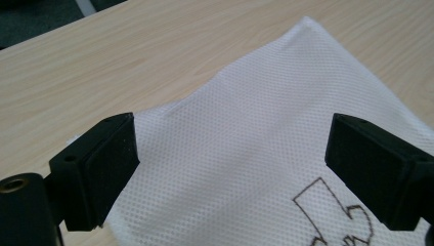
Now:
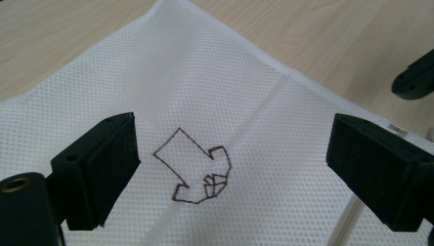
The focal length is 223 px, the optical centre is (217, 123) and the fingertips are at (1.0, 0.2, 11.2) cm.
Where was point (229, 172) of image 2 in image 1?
[371, 239]
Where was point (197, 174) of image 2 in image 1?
[335, 232]
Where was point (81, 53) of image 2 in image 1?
[217, 72]
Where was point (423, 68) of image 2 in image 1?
out of view
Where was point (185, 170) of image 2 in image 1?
[324, 224]
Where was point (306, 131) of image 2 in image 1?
out of view
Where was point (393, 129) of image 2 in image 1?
out of view
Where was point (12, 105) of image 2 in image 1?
[160, 115]
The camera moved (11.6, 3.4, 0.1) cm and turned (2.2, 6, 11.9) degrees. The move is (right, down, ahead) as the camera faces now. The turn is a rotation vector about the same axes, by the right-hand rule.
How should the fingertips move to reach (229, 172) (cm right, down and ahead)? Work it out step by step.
In image 1: (371, 239)
Lens distortion: small
Without the rotation = (371, 239) rotated by (-2.2, -6, -11.9) degrees = (361, 211)
Parallax in x = 361 - 229 = 132 px
Pixels from centre = 361 - 217 = 144 px
Depth = (focal length * move right - pixels from centre * move ahead) / parallax = (223 * 11.6 - 144 * 0.1) / 132 = (2586.8 - 14.4) / 132 = 2572.4 / 132 = 19.5 cm
Right of the camera = (x - centre x) * depth / focal length = (229 - 217) * 19.5 / 223 = 1.0 cm
Down from the camera = (y - centre y) * depth / focal length = (172 - 123) * 19.5 / 223 = 4.3 cm
From the fingertips = (right, down, depth) - fingertips = (1.0, 4.3, 19.5) - (1.0, 0.2, 11.2) = (0.0, 4.1, 8.3) cm
Between the fingers? no
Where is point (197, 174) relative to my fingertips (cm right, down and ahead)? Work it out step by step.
In image 1: (335, 232)
Lens distortion: small
Without the rotation = (335, 232) rotated by (-2.2, -6, -11.9) degrees = (328, 213)
Parallax in x = 328 - 197 = 131 px
Pixels from centre = 328 - 217 = 111 px
Depth = (focal length * move right - pixels from centre * move ahead) / parallax = (223 * 11.6 - 111 * 0.1) / 131 = (2586.8 - 11.1) / 131 = 2575.7 / 131 = 19.7 cm
Right of the camera = (x - centre x) * depth / focal length = (197 - 217) * 19.7 / 223 = -1.8 cm
Down from the camera = (y - centre y) * depth / focal length = (174 - 123) * 19.7 / 223 = 4.5 cm
From the fingertips = (right, down, depth) - fingertips = (-1.8, 4.5, 19.7) - (1.0, 0.2, 11.2) = (-2.8, 4.3, 8.5) cm
Between the fingers? no
